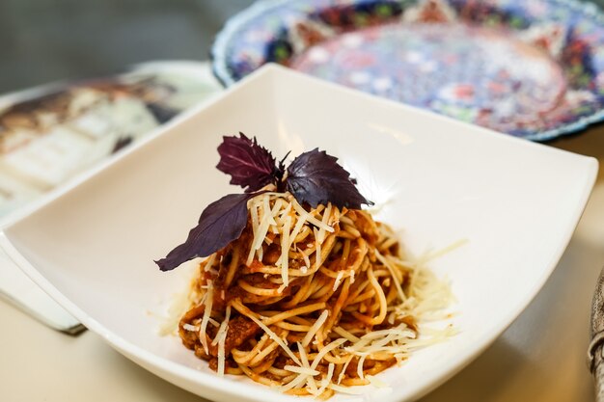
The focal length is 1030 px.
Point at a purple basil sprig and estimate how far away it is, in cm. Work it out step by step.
Position in the image: (256, 175)
Opposite edges: (155, 262), (337, 160)
Span in the image = √((337 - 155)² + (262 - 160)²) = 209 px
Real span ≈ 9.0 cm
Distance = focal length × real span / span in the image = 1030 × 9.0 / 209 = 44.4 cm
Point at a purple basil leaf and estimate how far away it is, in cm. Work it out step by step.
Position in the image: (211, 230)
Opposite edges: (162, 270), (260, 193)
Span in the image = √((260 - 162)² + (270 - 193)²) = 125 px
Real span ≈ 5.3 cm
Distance = focal length × real span / span in the image = 1030 × 5.3 / 125 = 43.7 cm
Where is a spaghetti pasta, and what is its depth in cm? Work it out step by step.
Position in the image: (309, 300)
Opposite edges: (181, 317), (446, 290)
Span in the image = √((446 - 181)² + (317 - 290)²) = 266 px
Real span ≈ 11.7 cm
Distance = focal length × real span / span in the image = 1030 × 11.7 / 266 = 45.3 cm
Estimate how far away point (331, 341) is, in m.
0.457
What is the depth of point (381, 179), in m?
0.537
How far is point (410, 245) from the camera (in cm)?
51.3
